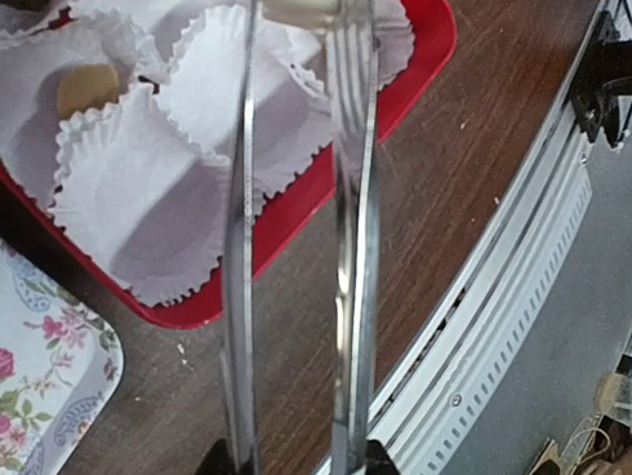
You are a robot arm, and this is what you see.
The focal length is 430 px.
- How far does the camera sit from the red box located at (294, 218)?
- 151 millimetres
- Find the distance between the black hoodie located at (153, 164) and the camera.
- can't see any black hoodie
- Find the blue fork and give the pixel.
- not in this picture
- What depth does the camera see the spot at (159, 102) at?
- 147 millimetres
